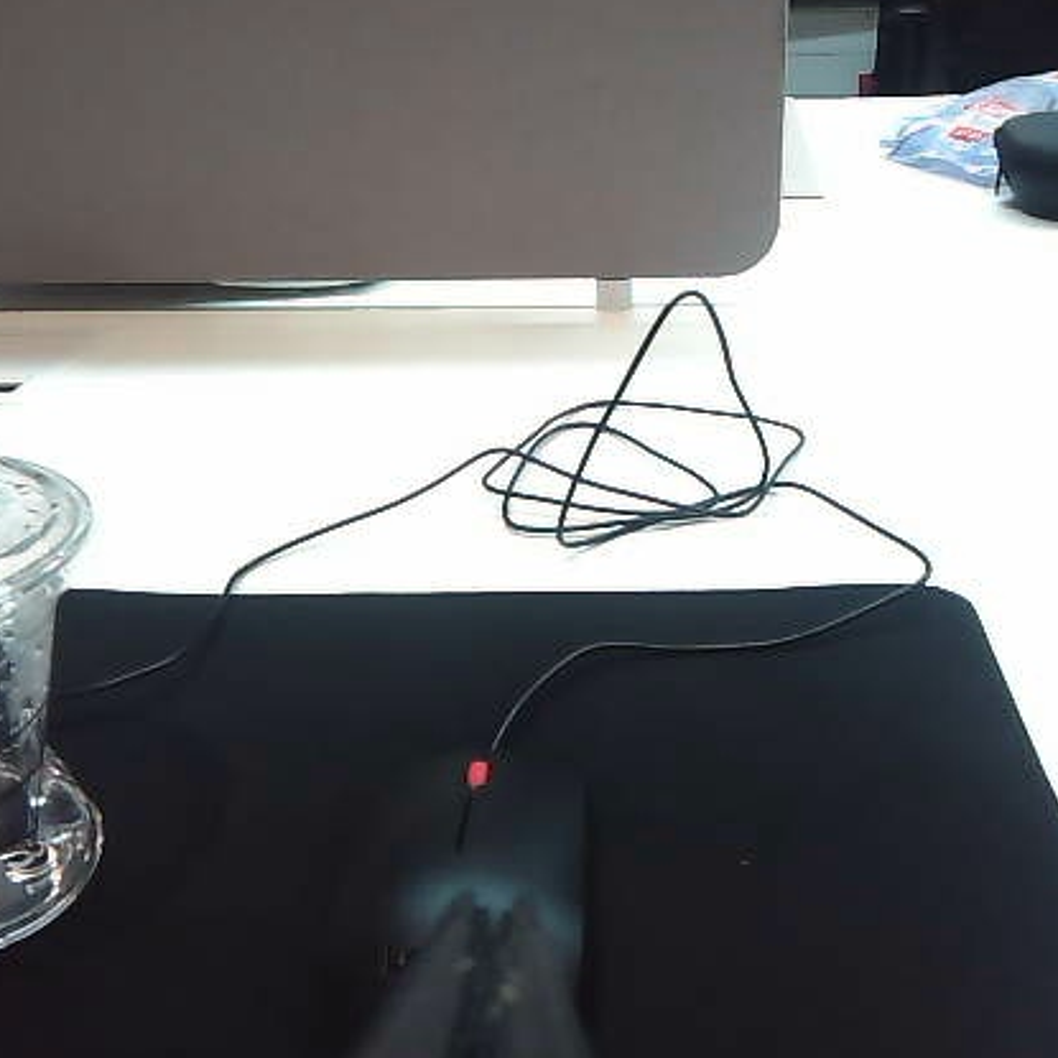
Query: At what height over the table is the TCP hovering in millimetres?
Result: The drop is 160 mm.
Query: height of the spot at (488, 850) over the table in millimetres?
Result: Its height is 34 mm.
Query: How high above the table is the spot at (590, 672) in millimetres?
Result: Its height is 0 mm.
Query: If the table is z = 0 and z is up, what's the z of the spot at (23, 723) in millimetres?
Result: It's 65 mm up.
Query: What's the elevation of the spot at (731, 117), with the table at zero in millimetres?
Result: It's 114 mm up.
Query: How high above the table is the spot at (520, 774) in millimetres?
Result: Its height is 25 mm.
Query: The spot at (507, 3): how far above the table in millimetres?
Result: Its height is 177 mm.
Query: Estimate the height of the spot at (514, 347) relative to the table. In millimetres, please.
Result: Its height is 0 mm.
